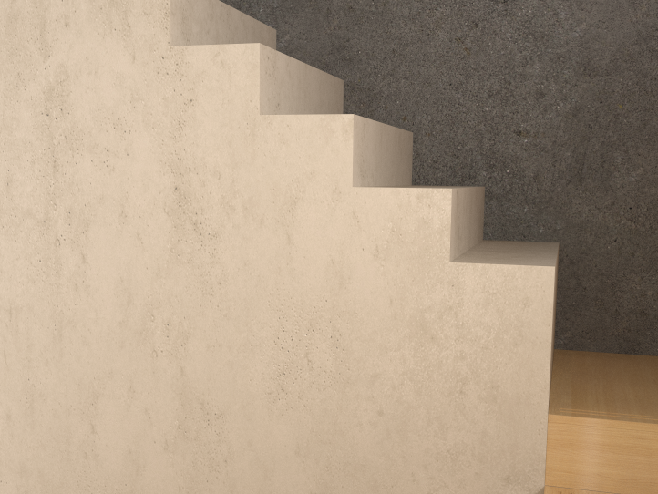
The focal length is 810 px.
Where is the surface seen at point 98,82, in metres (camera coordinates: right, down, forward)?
(-0.63, -0.45, 2.22)

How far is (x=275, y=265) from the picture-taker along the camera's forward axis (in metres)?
2.11

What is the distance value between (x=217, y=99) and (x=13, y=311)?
2.90 ft

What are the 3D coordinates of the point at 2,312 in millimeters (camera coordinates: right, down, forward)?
(-960, 192, 2370)

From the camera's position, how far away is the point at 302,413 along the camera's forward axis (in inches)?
83.7

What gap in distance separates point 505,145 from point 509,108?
0.12 meters

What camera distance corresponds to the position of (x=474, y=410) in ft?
6.55

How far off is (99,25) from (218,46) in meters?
0.35

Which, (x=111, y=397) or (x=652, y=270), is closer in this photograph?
(x=111, y=397)

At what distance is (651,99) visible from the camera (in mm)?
2567

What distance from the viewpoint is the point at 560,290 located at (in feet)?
8.82

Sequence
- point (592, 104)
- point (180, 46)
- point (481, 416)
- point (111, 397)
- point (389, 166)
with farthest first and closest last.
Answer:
point (592, 104) > point (389, 166) > point (111, 397) > point (180, 46) > point (481, 416)

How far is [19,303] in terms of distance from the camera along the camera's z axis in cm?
235

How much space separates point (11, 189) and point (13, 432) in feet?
2.37

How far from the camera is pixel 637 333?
263 centimetres

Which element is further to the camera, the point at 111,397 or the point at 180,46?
the point at 111,397

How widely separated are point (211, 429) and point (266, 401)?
0.19m

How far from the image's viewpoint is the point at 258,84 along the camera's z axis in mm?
2090

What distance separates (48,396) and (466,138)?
5.12ft

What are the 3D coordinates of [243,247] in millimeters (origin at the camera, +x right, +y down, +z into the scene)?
(-225, 2, 2136)

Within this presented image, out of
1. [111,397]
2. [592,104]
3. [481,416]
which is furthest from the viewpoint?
[592,104]

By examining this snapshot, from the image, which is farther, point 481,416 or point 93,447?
point 93,447

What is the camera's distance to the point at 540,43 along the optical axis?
8.69ft
